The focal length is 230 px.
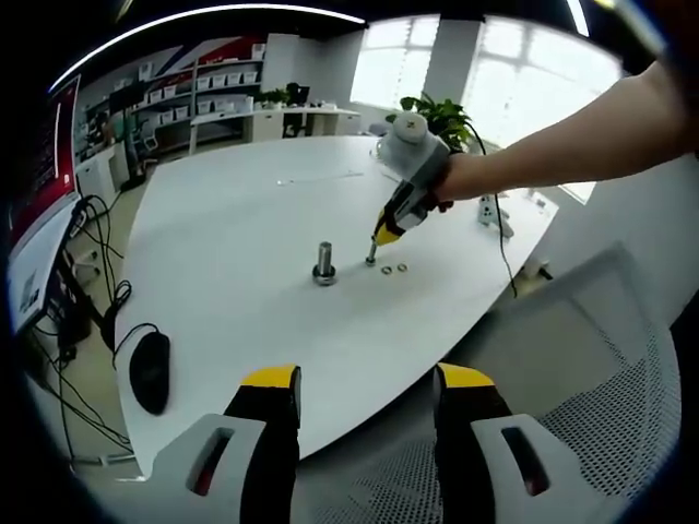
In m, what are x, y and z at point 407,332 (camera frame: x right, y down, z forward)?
(0.060, 0.095, 0.315)

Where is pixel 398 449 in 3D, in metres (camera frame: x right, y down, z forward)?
(0.036, 0.206, 0.197)

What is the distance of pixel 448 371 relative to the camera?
0.09 metres

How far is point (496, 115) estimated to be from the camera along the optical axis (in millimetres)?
1858

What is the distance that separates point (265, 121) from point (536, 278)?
3700 mm

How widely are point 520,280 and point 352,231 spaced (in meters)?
2.13

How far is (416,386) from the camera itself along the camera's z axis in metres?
0.26

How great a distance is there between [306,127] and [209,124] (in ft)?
7.72

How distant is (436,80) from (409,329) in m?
3.18

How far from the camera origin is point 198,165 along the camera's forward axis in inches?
26.44

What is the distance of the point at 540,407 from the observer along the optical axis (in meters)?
0.15

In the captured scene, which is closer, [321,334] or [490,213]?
[321,334]

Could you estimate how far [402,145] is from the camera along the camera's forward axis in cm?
22.6

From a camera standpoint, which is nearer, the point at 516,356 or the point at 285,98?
the point at 516,356

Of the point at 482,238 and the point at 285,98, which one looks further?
the point at 285,98

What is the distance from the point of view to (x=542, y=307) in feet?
0.90

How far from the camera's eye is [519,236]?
25.57 inches

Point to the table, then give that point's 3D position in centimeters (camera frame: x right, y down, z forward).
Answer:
[229, 235], at (-27.0, -6.0, 40.1)
